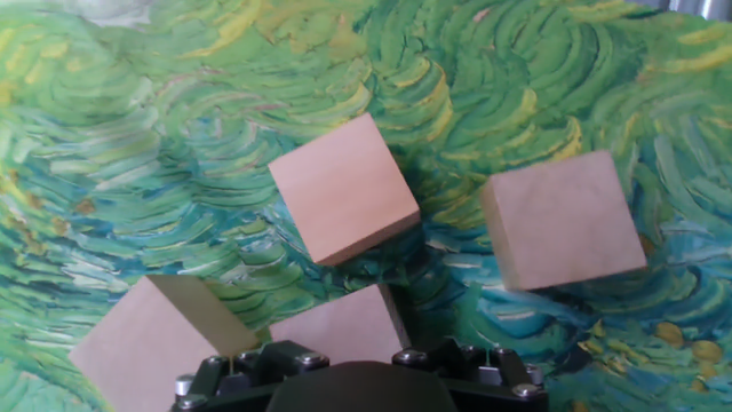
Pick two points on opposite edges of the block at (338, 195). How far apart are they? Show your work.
Real size ≈ 5.9 cm
Opposite edges: (293, 219), (396, 166)
Size in pixels = √((396 - 293)² + (219 - 166)²) = 116 px
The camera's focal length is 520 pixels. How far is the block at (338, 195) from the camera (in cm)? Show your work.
Depth = focal length · real size / size in pixels = 520 · 5.9 / 116 = 26.4 cm
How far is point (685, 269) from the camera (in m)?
0.292
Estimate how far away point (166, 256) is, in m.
0.324
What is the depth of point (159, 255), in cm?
32.5
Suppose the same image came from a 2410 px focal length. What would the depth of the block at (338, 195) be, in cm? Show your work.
Depth = focal length · real size / size in pixels = 2410 · 5.9 / 116 = 122.6 cm
